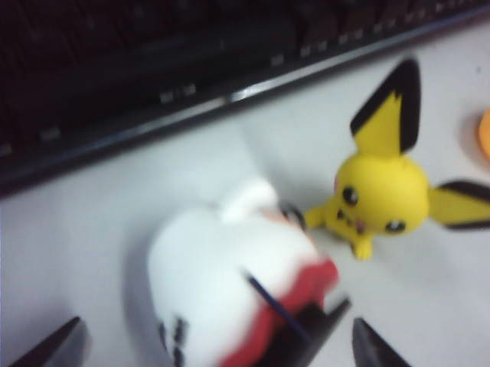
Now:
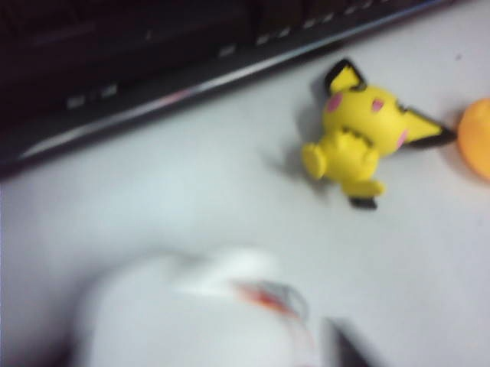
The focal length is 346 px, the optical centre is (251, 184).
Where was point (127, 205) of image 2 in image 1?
[197, 181]
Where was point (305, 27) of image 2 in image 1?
[340, 42]
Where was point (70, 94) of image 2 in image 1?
[163, 90]
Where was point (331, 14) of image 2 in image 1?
[361, 30]
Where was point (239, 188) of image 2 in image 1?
[285, 172]
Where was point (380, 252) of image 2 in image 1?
hidden
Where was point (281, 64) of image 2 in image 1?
[320, 71]
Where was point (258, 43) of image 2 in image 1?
[302, 54]
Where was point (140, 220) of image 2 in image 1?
[207, 193]
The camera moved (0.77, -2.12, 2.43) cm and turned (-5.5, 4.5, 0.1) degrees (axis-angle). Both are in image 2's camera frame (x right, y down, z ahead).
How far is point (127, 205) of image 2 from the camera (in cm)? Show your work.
In image 1: (197, 181)
Lens distortion: small
Without the rotation = (197, 181) rotated by (5.5, -4.5, -0.1) degrees = (168, 147)
Disparity in y = 147 - 205 = -58 px
Pixels from centre = 147 - 184 = -37 px
Depth = (focal length * move down - pixels from centre * move ahead) / disparity = (346 * (-2.12) - (-37) * 2.43) / (-58) = (-733.52 - (-89.91)) / (-58) = -643.61 / (-58) = 11.1 cm
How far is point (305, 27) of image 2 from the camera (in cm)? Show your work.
In image 1: (340, 42)
Lens distortion: small
Without the rotation = (340, 42) rotated by (5.5, -4.5, -0.1) degrees = (315, 4)
Disparity in y = 4 - 27 = -23 px
Pixels from centre = 4 - 184 = -180 px
Depth = (focal length * move down - pixels from centre * move ahead) / disparity = (346 * (-2.12) - (-180) * 2.43) / (-23) = (-733.52 - (-437.4)) / (-23) = -296.12 / (-23) = 12.9 cm
